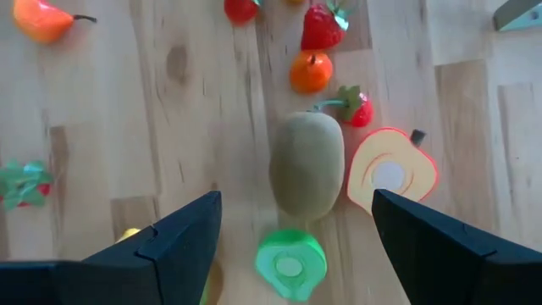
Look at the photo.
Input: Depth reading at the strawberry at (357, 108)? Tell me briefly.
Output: It's roughly 18.8 cm from the lens.
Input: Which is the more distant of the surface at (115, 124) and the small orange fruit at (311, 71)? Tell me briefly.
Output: It's the surface at (115, 124).
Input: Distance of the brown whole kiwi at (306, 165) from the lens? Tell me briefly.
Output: Estimated at 16.8 cm.
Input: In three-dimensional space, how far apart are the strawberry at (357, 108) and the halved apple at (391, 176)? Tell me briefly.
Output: 5.1 cm
